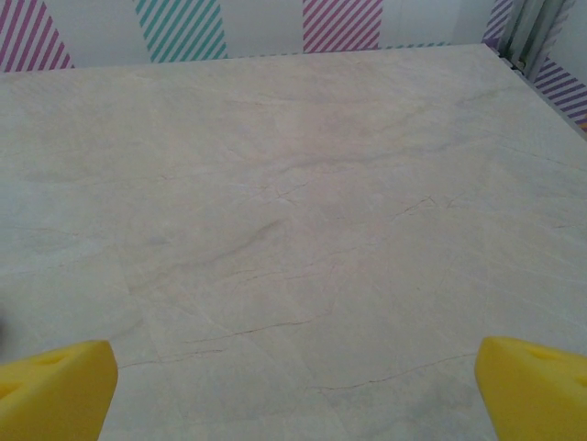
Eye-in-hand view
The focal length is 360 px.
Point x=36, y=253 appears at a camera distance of 22 centimeters.
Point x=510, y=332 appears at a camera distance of 18 centimeters.
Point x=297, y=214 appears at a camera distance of 23 centimeters.
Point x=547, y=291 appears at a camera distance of 19 centimeters.
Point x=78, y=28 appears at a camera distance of 38 centimeters.
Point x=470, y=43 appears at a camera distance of 43 centimeters.
